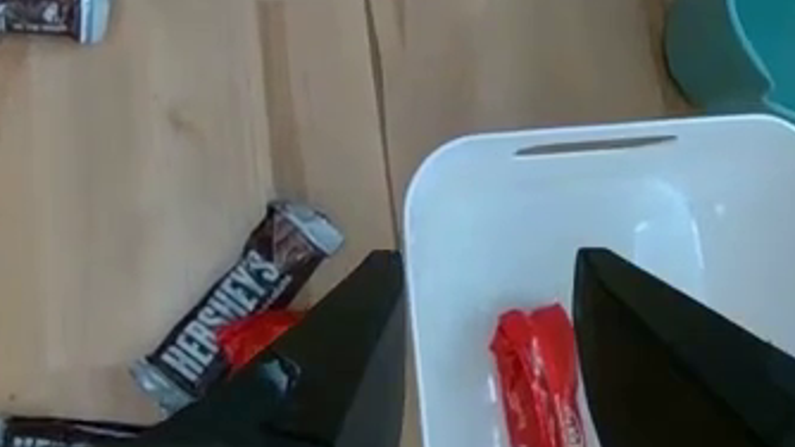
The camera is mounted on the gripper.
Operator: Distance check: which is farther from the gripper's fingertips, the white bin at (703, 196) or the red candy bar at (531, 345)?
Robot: the white bin
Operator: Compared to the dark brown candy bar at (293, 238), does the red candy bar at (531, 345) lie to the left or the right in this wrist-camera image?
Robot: right
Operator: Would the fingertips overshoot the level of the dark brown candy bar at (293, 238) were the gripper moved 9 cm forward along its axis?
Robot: no
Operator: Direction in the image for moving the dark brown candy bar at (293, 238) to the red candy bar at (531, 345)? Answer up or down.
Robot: down
